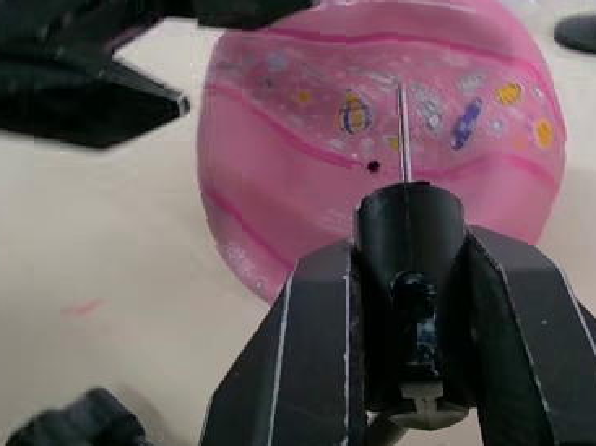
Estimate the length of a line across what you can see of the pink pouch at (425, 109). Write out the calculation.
Actual size ≈ 15.6 cm
Opposite edges: (199, 159), (551, 82)
Size in the image = √((551 − 199)² + (159 − 82)²) = 360 px
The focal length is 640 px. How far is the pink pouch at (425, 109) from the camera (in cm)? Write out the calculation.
Distance = focal length × actual size / size in the image = 640 × 15.6 / 360 = 27.7 cm
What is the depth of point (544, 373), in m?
0.063
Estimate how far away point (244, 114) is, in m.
0.303
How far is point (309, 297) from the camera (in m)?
0.077
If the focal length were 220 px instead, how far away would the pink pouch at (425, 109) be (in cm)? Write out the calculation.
Distance = focal length × actual size / size in the image = 220 × 15.6 / 360 = 9.5 cm
